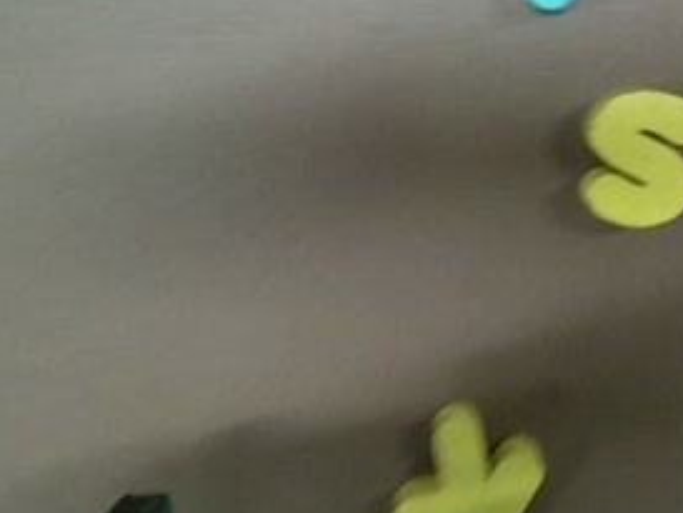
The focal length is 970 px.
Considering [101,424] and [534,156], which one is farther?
[101,424]

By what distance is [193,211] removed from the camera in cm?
18.4

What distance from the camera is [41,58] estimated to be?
0.18 metres

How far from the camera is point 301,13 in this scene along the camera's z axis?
173 millimetres

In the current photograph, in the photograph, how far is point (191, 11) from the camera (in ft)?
0.57

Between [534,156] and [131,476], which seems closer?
[534,156]

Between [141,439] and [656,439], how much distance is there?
9.8 cm

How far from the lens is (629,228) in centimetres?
17.7

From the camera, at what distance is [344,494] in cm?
19.5

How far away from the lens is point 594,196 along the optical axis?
17.0cm

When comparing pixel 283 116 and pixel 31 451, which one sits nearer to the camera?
pixel 283 116

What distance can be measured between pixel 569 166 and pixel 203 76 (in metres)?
0.07

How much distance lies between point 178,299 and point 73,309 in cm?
1.9

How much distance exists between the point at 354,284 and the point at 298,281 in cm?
1.0

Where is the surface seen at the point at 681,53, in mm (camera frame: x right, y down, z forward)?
(62, -37, 168)

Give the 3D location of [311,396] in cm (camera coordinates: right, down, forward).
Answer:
(-0.5, 2.6, 19.0)

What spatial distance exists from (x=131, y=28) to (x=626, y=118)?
89 mm

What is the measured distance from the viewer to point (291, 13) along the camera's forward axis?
0.17 m

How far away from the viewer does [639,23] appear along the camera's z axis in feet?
0.55

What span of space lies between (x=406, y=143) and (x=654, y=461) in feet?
0.26

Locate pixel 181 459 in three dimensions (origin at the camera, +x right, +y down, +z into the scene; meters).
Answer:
(-0.029, 0.037, 0.196)
